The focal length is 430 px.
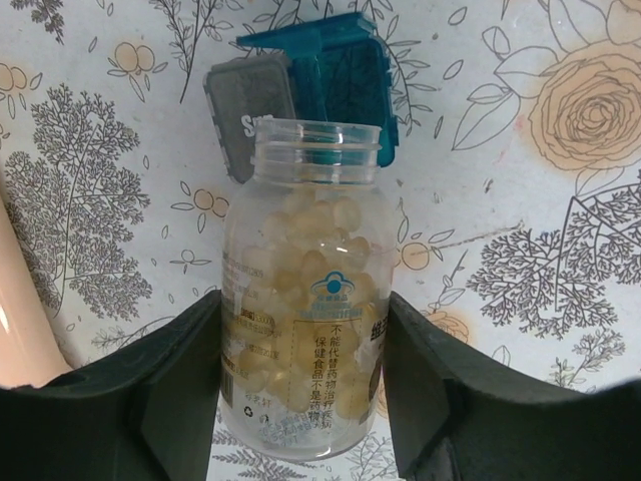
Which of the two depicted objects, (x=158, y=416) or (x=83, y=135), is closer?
(x=158, y=416)

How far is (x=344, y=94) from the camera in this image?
5.12 inches

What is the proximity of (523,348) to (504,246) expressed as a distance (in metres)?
0.052

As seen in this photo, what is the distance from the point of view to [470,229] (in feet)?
0.545

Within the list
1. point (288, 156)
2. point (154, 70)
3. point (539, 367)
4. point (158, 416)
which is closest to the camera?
point (158, 416)

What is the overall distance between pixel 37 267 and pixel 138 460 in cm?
19.7

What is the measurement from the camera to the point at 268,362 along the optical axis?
0.111 m

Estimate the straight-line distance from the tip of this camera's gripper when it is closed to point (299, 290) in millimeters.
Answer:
44

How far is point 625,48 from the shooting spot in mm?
129

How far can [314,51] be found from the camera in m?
0.128

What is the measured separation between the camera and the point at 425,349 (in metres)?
0.094

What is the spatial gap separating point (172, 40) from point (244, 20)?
2.9 cm

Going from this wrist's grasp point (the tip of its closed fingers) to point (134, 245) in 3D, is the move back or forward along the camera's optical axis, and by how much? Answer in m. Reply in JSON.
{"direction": "forward", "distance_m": 0.053}

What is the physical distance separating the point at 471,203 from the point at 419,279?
0.038 m

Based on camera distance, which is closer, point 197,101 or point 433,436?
point 433,436

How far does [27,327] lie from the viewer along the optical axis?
211mm

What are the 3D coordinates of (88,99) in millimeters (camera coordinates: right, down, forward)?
(-93, -57, 170)

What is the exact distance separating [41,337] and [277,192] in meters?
0.187

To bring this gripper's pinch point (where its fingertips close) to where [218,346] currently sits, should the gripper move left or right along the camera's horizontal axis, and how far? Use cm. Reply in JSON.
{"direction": "left", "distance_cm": 2.4}

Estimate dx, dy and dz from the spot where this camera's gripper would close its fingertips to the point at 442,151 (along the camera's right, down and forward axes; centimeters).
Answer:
(4.9, -5.2, 0.5)

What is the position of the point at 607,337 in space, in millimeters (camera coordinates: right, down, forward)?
(117, 39, 177)

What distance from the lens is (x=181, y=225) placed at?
191 mm

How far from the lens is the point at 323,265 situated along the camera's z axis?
10.4cm

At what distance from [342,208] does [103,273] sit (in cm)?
16.0

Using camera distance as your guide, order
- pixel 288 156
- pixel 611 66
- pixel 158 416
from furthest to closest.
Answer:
1. pixel 611 66
2. pixel 288 156
3. pixel 158 416

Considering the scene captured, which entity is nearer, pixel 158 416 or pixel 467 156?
pixel 158 416

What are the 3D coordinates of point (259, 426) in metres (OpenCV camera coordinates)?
(-0.017, 0.051, 0.117)
